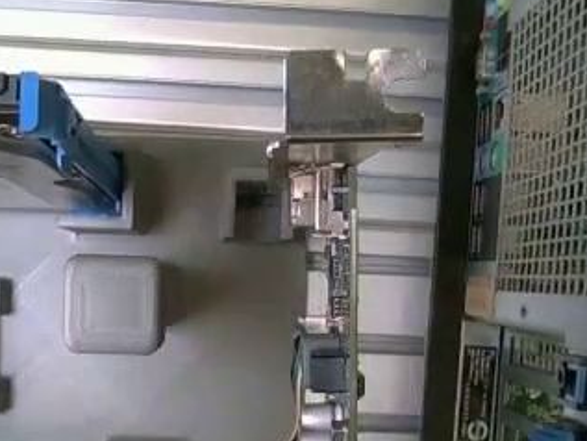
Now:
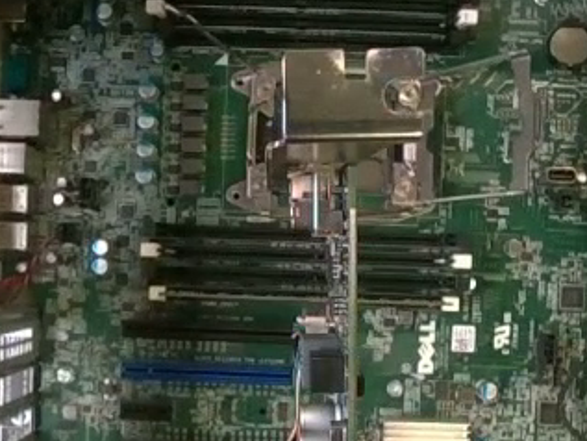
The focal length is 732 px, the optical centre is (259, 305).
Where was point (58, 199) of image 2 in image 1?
hidden
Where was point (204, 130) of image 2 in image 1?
out of view
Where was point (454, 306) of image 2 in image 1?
out of view
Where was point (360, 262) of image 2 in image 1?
out of view
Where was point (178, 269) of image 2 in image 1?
out of view
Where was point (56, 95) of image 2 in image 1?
hidden
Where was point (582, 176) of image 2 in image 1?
out of view
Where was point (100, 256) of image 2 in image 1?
hidden
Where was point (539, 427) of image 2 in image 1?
out of view
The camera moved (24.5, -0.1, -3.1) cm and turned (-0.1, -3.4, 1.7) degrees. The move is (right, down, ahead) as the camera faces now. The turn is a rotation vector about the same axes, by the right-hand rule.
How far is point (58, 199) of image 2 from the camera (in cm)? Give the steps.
In image 1: hidden, so can't triangulate
Depth by eye ≈ 35.1 cm
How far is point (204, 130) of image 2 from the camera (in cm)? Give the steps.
In image 1: out of view, so can't triangulate
Depth by eye ≈ 35.4 cm
